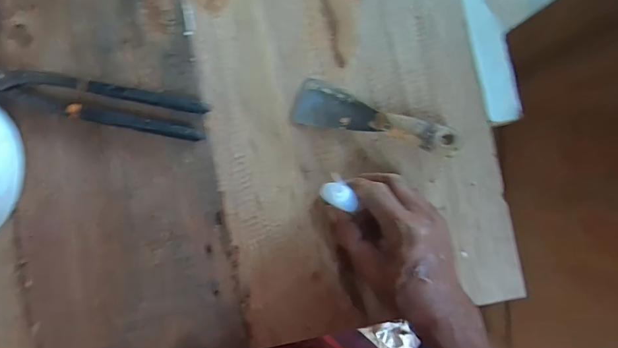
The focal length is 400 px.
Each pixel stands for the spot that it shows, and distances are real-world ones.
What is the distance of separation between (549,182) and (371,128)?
769 mm

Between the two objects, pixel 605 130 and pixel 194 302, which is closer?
pixel 194 302

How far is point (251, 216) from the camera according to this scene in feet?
1.28

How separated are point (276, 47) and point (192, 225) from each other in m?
0.20

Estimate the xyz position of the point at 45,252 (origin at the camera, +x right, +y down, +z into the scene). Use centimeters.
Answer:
(-25.0, 7.5, 37.9)

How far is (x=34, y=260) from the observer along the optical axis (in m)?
0.38

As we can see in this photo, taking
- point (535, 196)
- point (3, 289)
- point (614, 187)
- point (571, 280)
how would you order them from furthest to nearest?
point (535, 196) > point (571, 280) > point (614, 187) > point (3, 289)

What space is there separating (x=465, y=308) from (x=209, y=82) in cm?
31.5

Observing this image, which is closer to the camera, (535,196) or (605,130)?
(605,130)

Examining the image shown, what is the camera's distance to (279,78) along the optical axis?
40.2cm

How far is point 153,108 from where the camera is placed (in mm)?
384

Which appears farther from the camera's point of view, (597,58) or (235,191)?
(597,58)

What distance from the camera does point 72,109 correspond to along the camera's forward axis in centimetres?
37.6

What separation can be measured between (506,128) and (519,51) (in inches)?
8.03

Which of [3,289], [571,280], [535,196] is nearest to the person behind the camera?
[3,289]

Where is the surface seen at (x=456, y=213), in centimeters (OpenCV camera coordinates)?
(14.9, 4.0, 40.5)

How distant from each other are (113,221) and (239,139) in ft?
0.47

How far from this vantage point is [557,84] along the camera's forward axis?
943 millimetres

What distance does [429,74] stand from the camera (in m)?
0.41

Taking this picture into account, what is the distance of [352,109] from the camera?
39.7 cm

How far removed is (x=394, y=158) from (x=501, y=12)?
107.9 centimetres

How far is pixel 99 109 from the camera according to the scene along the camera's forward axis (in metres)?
0.38

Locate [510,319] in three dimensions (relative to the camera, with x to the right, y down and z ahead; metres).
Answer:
(0.537, 0.387, 1.068)
